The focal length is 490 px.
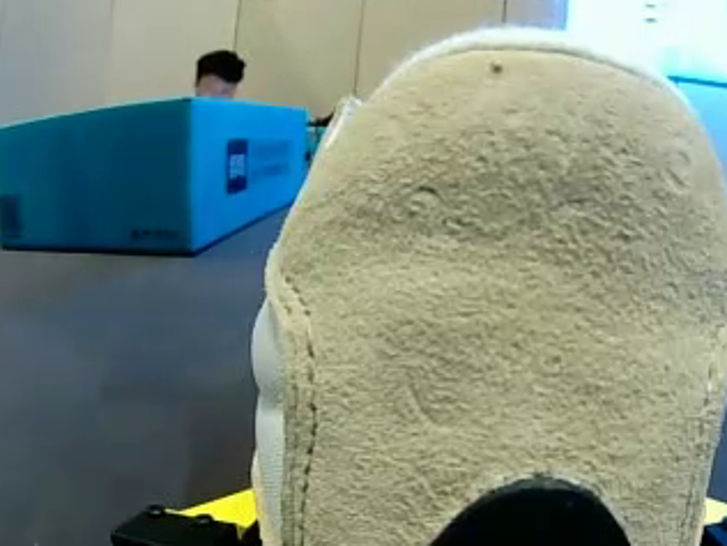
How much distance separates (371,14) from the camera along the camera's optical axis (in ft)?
7.545

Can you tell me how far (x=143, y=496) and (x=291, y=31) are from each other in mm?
2773

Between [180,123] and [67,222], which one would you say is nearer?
[180,123]

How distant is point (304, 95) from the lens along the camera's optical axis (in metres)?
2.546

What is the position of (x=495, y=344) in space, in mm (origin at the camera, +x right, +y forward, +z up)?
(14, 51, -8)

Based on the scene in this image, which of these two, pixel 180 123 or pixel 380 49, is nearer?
pixel 180 123

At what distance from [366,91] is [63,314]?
2.327 meters

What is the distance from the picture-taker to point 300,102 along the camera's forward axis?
8.409ft

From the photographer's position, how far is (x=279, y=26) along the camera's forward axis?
8.235 feet

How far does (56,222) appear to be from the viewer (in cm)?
44.5

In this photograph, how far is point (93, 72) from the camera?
80.10 inches

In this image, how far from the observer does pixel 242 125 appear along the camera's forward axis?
0.503 m

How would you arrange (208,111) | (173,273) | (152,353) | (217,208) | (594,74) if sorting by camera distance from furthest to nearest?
(217,208), (208,111), (173,273), (152,353), (594,74)

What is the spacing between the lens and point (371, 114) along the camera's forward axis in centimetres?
5.6

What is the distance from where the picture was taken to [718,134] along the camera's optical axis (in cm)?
170.9

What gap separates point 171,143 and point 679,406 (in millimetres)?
431

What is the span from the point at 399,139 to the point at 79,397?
0.697ft

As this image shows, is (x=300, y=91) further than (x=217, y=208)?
Yes

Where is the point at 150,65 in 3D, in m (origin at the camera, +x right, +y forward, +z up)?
(-1.191, 2.277, 1.093)

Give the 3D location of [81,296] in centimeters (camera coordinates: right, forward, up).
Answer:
(-21.6, 32.4, -1.3)

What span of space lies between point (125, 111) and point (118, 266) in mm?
138

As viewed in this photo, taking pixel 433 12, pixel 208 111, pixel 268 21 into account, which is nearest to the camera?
pixel 208 111
